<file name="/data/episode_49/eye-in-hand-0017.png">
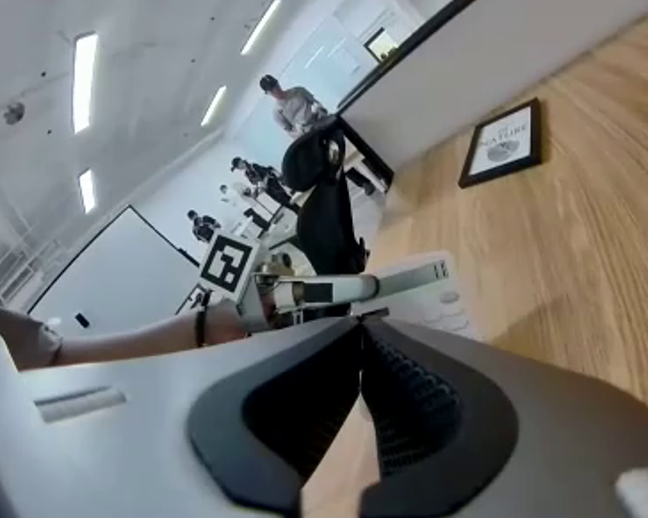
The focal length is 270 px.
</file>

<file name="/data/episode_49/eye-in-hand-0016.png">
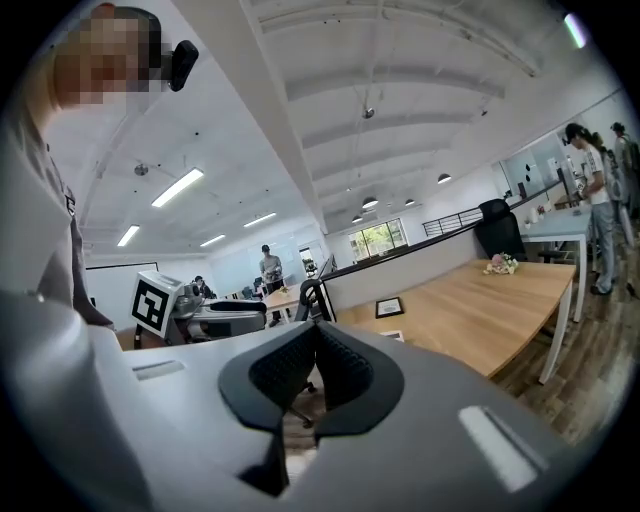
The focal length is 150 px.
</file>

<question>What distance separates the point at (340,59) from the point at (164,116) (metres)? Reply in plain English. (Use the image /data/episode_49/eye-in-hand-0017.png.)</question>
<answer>approx 4.06 m</answer>
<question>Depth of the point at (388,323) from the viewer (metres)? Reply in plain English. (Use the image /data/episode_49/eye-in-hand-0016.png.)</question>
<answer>Approximately 0.66 m.</answer>
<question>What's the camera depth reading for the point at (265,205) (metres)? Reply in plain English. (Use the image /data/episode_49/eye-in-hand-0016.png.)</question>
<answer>Close to 5.53 m.</answer>
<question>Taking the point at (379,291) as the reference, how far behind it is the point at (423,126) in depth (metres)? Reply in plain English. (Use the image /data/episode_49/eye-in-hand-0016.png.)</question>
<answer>The point at (423,126) is 2.08 m farther back.</answer>
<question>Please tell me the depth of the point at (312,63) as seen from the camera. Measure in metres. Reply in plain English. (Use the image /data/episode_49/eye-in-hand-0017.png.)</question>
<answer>It's roughly 4.56 m from the lens.</answer>
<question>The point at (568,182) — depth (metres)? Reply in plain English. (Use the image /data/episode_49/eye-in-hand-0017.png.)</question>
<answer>Approximately 0.25 m.</answer>
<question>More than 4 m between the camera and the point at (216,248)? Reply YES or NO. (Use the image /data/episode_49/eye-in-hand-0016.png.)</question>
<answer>YES.</answer>
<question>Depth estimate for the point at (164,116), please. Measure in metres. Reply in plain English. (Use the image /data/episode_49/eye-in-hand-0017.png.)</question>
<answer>Looks like 5.10 m.</answer>
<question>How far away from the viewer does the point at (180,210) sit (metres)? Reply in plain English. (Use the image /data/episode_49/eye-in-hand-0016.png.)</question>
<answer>Around 3.53 m.</answer>
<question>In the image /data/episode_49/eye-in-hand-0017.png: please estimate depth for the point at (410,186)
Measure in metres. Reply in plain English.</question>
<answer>0.62 m.</answer>
